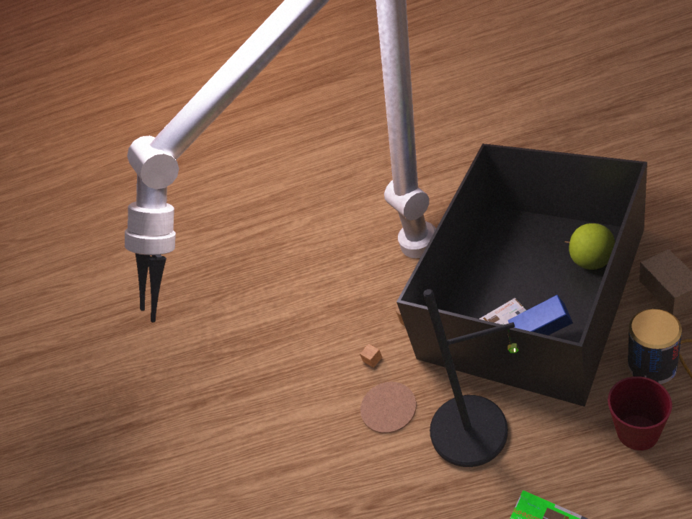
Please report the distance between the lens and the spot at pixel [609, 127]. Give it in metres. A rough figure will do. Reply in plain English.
I'd say 1.6 m.

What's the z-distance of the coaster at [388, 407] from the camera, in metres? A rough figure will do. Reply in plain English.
Around 1.2 m.

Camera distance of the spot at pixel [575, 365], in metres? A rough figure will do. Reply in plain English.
Roughly 1.1 m from the viewpoint.

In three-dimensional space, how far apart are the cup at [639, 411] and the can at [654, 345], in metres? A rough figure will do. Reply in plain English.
Straight line: 0.1 m.

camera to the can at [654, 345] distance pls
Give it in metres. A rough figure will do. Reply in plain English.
Its depth is about 1.1 m.

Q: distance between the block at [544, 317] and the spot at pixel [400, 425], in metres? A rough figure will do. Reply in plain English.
Roughly 0.3 m in a straight line.

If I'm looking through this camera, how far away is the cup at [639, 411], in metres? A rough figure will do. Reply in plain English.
Close to 1.1 m.

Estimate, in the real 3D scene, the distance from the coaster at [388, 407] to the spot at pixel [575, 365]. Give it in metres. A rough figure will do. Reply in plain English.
It comes to 0.3 m.

